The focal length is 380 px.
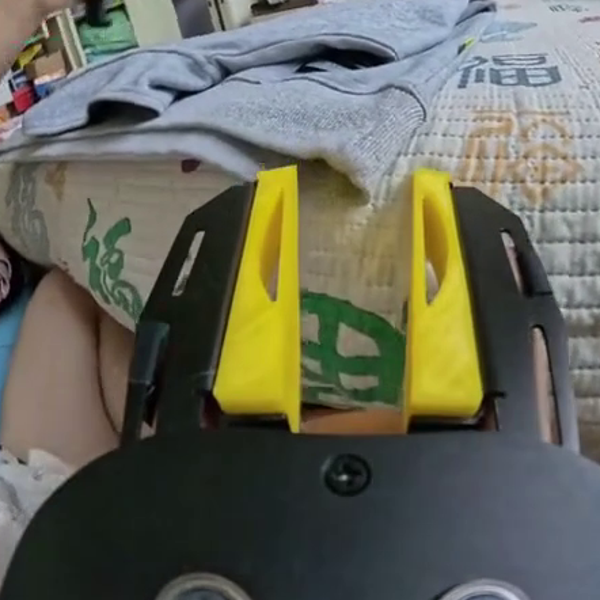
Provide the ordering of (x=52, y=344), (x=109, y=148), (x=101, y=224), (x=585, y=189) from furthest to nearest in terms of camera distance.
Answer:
(x=52, y=344)
(x=101, y=224)
(x=109, y=148)
(x=585, y=189)

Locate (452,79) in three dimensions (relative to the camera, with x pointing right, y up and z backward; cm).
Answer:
(13.2, 18.5, -27.2)

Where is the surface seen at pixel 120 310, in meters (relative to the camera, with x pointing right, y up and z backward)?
(-0.212, -0.022, -0.440)

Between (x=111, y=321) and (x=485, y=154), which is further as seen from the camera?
(x=111, y=321)

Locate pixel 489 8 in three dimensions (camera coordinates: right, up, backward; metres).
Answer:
(0.294, 0.435, -0.420)

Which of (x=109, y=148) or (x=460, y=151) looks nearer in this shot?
(x=460, y=151)

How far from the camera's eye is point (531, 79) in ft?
0.772

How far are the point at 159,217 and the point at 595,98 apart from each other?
37.4cm

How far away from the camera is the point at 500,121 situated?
21.1 centimetres

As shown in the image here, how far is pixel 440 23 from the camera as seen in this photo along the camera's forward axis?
1.237 feet

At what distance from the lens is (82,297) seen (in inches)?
23.90

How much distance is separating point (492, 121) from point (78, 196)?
463mm

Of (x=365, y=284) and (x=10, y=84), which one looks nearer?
(x=365, y=284)

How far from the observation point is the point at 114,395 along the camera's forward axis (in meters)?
0.600

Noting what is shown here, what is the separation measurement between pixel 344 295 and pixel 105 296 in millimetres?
355

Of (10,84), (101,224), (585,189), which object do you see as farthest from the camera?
(10,84)

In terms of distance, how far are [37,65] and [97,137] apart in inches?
124.49

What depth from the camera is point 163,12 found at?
109.60 inches

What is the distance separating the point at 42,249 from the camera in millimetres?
580

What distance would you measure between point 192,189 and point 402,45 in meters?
0.253

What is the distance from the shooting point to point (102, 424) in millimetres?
590

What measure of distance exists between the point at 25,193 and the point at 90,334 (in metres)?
0.257

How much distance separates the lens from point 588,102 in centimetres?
19.1
